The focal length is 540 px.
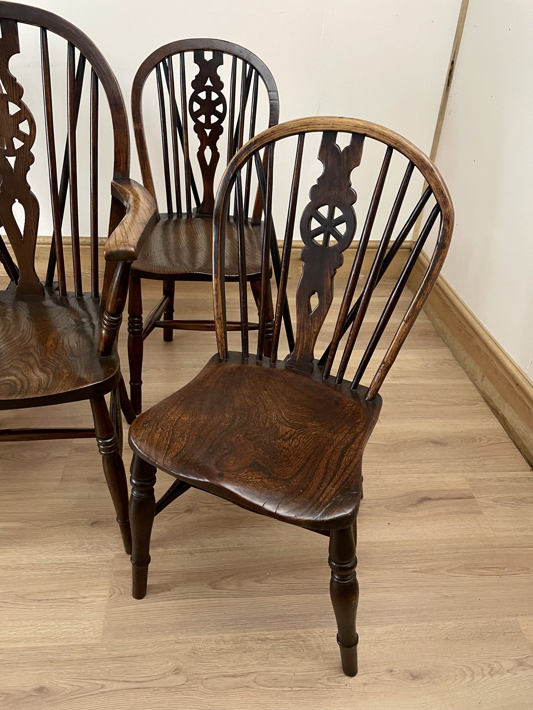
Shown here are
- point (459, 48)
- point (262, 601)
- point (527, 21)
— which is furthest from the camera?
point (459, 48)

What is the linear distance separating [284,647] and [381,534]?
0.37 meters

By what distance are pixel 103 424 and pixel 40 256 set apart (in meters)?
1.41

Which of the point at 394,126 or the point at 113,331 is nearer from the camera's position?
the point at 113,331

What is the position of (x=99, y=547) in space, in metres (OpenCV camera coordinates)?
(-0.39, 0.45, 1.25)

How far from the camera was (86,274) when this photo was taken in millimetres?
2246

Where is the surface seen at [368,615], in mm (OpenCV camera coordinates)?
(217, 558, 1153)

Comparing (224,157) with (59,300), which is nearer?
(59,300)

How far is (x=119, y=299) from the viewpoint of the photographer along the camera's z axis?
1.01 metres

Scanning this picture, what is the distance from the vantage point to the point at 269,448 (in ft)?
3.05

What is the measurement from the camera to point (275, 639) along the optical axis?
1.10 meters

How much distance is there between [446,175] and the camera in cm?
212

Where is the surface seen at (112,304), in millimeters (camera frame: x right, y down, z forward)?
(-290, -95, 1017)

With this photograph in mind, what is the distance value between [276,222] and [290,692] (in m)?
1.73

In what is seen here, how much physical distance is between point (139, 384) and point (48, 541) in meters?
0.49

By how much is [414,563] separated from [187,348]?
3.50 ft

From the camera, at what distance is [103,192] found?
2.14m

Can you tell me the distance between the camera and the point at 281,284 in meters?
1.10

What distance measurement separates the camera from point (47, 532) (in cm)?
128

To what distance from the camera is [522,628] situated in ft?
3.74

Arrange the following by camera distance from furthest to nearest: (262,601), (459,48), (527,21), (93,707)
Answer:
1. (459,48)
2. (527,21)
3. (262,601)
4. (93,707)

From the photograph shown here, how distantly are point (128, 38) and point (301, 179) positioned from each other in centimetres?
79

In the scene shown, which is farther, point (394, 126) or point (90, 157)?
point (394, 126)
